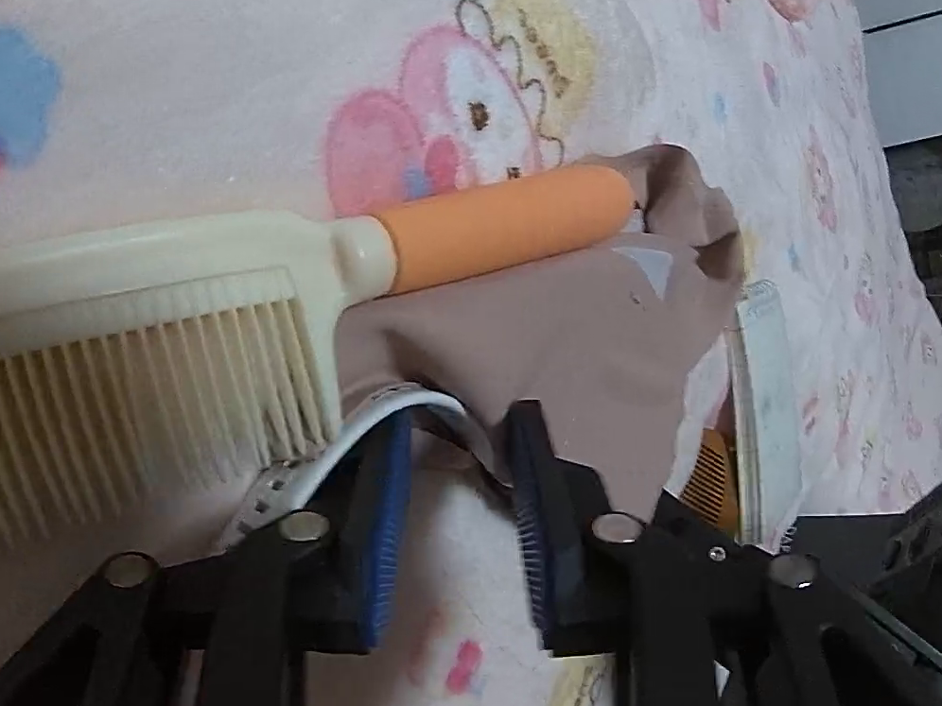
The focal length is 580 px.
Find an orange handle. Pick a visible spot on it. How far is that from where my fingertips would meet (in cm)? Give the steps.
Where the fingertips would meet: at (451, 421), depth ≈ 13.1 cm
Orange handle: at (513, 227), depth ≈ 12.0 cm
Forward = object depth − fingertip depth = 12.0 − 13.1 = -1.1 cm
Right of the fingertips ≈ 1.3 cm
Down from the fingertips ≈ -4.4 cm
Total distance = √(forward² + right² + down²) = √((-1.1)² + 1.3² + (-4.4)²) = 4.7 cm
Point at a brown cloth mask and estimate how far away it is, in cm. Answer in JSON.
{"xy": [551, 335], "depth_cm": 13.2}
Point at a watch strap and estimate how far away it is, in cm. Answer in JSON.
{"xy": [361, 420], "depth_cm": 9.7}
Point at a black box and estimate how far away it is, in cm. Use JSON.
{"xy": [817, 522], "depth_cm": 31.2}
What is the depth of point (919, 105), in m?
1.31
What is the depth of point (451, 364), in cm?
11.1
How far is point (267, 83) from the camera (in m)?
0.09
